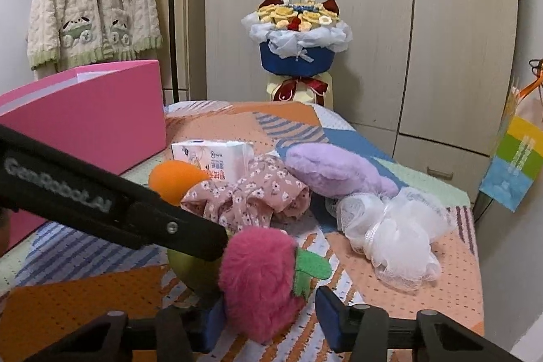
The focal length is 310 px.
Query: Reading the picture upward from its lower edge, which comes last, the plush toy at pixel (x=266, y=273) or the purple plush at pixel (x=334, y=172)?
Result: The purple plush
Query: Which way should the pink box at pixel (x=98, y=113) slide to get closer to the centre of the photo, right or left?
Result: Right
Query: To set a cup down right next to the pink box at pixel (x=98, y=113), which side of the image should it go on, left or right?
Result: Left
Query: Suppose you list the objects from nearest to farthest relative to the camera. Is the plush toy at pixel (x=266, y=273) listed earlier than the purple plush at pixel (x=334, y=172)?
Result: Yes
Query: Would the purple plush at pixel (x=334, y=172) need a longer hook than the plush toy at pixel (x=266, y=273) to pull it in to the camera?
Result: Yes
